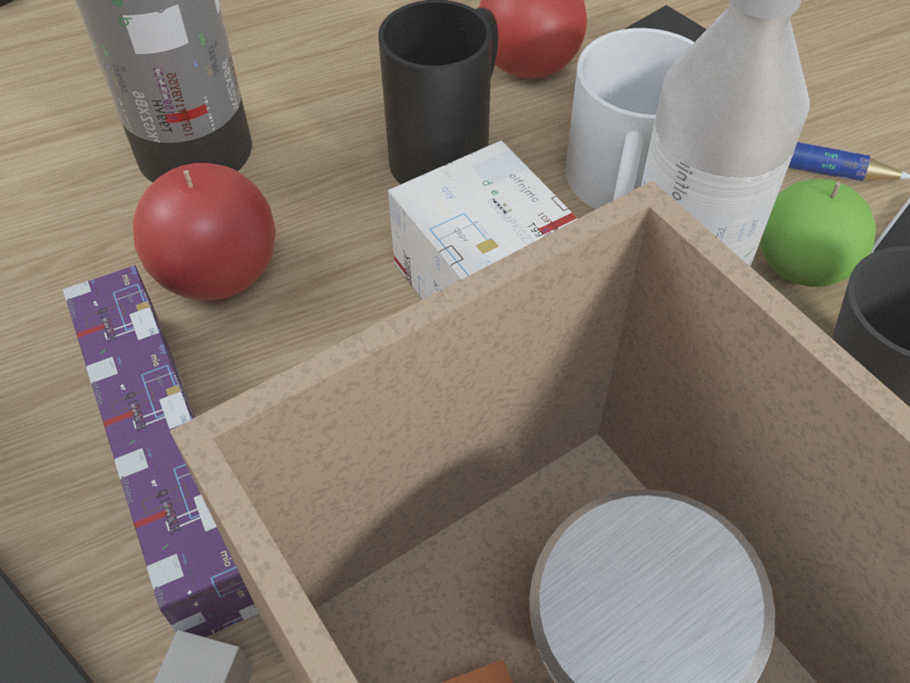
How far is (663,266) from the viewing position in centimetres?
36.3

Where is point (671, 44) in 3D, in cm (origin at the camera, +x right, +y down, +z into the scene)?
(13.1, -18.0, 56.5)

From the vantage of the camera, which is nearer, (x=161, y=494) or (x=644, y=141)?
(x=161, y=494)

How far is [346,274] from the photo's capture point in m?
0.556

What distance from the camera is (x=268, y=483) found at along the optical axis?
0.332m

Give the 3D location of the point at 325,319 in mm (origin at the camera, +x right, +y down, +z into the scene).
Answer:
(-74, -13, 536)

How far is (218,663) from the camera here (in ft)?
1.272

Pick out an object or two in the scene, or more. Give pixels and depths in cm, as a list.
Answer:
- mug (438,96): 53.0 cm

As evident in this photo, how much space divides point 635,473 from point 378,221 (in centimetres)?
22.7

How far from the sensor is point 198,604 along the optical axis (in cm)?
40.0

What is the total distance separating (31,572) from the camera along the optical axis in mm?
447

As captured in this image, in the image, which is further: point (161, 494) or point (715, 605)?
point (161, 494)

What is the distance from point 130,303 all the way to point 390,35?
8.53 inches

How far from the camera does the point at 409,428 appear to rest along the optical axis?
364 millimetres

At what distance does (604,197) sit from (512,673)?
0.960 feet

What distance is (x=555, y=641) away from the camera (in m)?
0.326

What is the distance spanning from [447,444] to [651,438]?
10.5cm

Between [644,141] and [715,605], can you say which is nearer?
[715,605]
